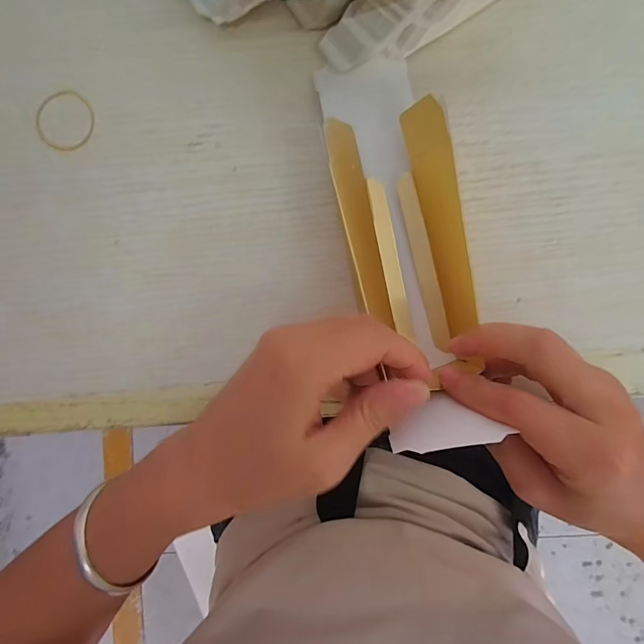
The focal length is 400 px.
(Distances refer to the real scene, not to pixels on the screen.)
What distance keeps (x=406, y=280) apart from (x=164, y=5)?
212mm

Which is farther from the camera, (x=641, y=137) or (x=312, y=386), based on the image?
(x=641, y=137)

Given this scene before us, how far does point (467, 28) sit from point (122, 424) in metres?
0.300

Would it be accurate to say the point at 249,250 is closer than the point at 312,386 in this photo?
No

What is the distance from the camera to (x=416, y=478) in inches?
13.56

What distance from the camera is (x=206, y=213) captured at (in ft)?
0.758

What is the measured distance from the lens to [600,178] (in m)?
0.218

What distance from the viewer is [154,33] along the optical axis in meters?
0.234

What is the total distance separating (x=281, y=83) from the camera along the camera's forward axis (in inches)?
8.99

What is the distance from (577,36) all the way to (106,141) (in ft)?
0.899

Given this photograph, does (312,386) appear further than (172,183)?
No

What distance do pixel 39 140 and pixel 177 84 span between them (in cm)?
8.9

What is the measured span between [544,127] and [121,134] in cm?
24.3

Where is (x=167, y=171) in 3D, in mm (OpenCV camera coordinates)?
(-90, -88, 232)

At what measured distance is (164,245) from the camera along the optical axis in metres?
0.231

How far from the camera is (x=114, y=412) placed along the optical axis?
23.2 cm

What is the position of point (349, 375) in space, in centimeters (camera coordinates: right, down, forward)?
(1.1, 2.1, 15.7)

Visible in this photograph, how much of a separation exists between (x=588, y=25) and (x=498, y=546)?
36.2 cm

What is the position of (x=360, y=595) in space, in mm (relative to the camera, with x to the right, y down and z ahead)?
(25, 174, 253)

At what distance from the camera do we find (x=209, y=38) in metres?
0.229

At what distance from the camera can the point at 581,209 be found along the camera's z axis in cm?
22.0
